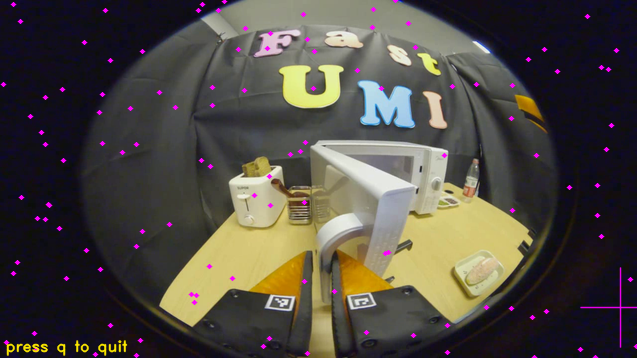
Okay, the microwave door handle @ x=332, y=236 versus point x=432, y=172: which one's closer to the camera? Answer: The microwave door handle @ x=332, y=236 sits closer.
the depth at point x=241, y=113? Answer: I'd say 666 mm.
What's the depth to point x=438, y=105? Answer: I'd say 736 mm.
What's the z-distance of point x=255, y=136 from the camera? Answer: Its depth is about 722 mm.
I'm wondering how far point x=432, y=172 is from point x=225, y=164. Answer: Best guess: 929 mm.
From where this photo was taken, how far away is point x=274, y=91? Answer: Looks like 660 mm.
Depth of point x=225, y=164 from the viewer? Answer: The depth is 747 mm.
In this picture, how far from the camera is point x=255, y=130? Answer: Approximately 711 mm.
